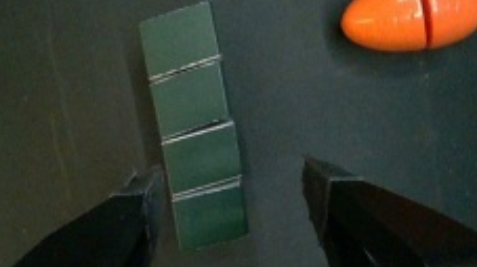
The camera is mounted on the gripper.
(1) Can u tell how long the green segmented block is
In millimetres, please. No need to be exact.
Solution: about 34 millimeters
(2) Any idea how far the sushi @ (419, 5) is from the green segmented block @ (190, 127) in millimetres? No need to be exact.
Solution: about 132 millimeters
